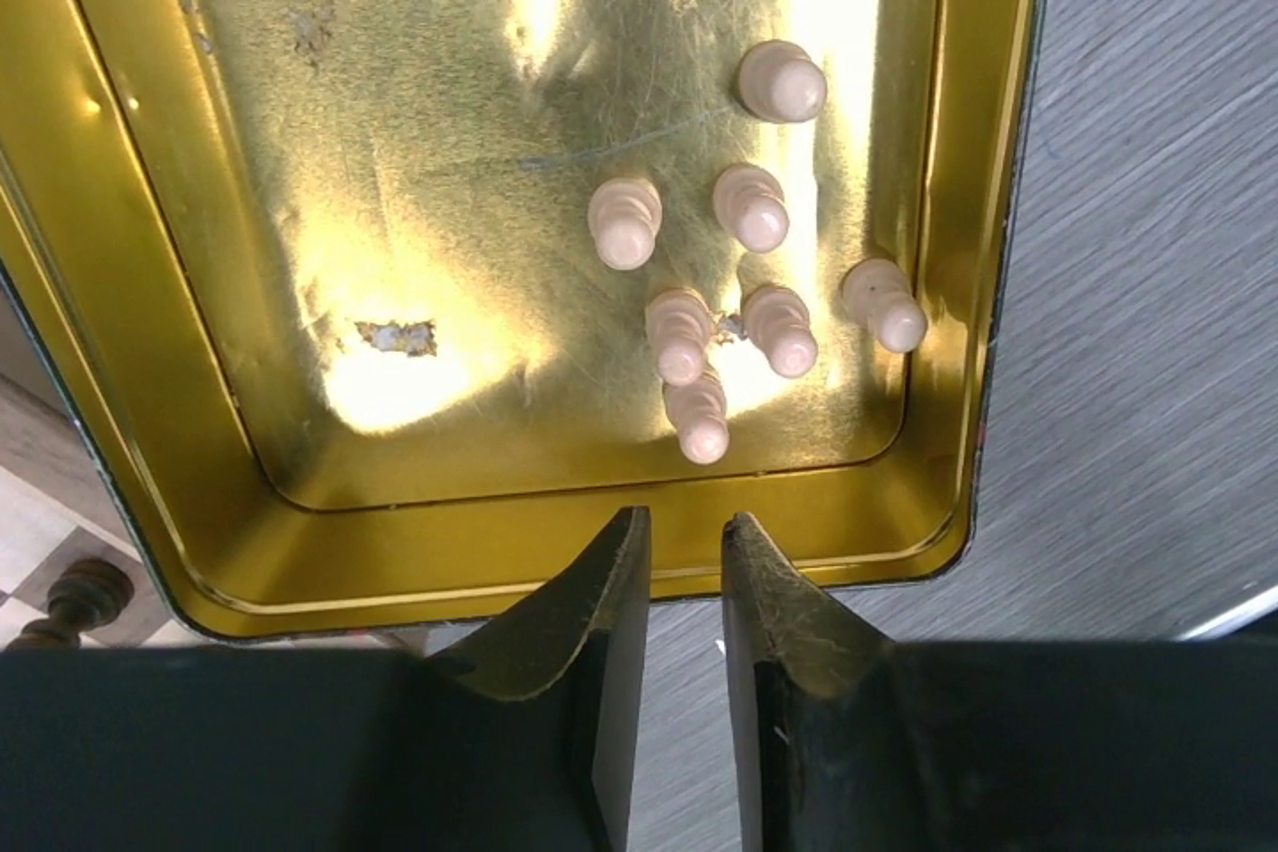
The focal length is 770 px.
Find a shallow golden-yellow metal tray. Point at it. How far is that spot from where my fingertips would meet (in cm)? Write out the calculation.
Where the fingertips would meet: at (681, 529), depth ≈ 14.9 cm
Shallow golden-yellow metal tray: at (281, 181), depth ≈ 16.5 cm
Ahead = object depth - fingertip depth = 16.5 - 14.9 = 1.6 cm
Right of the fingertips ≈ -8.7 cm
Down from the fingertips ≈ -7.3 cm
Straight-line distance = sqrt(ahead^2 + right^2 + down^2) = sqrt(1.6^2 + (-8.7)^2 + (-7.3)^2) = 11.5 cm
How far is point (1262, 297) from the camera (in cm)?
20.0
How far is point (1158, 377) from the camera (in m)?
0.21
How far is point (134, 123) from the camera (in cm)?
15.6
